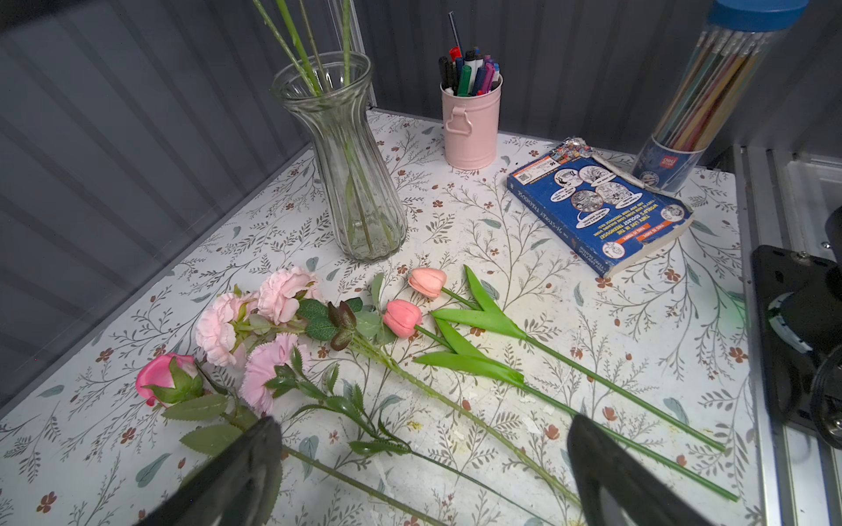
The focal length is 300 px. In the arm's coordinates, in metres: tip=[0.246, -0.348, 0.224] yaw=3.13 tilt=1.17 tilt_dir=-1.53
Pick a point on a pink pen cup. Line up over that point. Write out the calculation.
Pink pen cup: at (469, 114)
Spot straight below the gripper: (453, 489)
Offset right in the picture: about 0.060 m
Offset up in the picture: about 0.411 m
Picture right, in the arm's axes = (cos(yaw), sin(yaw)) = (cos(3.13), sin(3.13)) = (-1.000, 0.012)
Picture up, in the arm's axes = (-sin(yaw), cos(yaw)) = (-0.012, -1.000)
Move = offset right * picture right + offset up * picture up = 0.060 * (-1.000, 0.012) + 0.411 * (-0.012, -1.000) = (-0.065, -0.410) m
Goal = tip + move = (0.246, -0.348) + (-0.065, -0.410) = (0.181, -0.758) m
Distance to move = sqrt((-0.065)^2 + (-0.410)^2) = 0.415 m
Already lined up (within 0.02 m)? 0.415 >= 0.02, so no
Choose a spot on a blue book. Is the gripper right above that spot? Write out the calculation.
Blue book: at (615, 222)
Spot straight below the gripper: (453, 489)
Offset right in the picture: about 0.223 m
Offset up in the picture: about 0.250 m
Picture right, in the arm's axes = (cos(yaw), sin(yaw)) = (cos(3.13), sin(3.13)) = (-1.000, 0.012)
Picture up, in the arm's axes = (-sin(yaw), cos(yaw)) = (-0.012, -1.000)
Move = offset right * picture right + offset up * picture up = 0.223 * (-1.000, 0.012) + 0.250 * (-0.012, -1.000) = (-0.226, -0.247) m
Goal = tip + move = (0.246, -0.348) + (-0.226, -0.247) = (0.020, -0.595) m
Distance to move = sqrt((-0.226)^2 + (-0.247)^2) = 0.335 m
Lined up (within 0.02 m)? 0.335 >= 0.02, so no
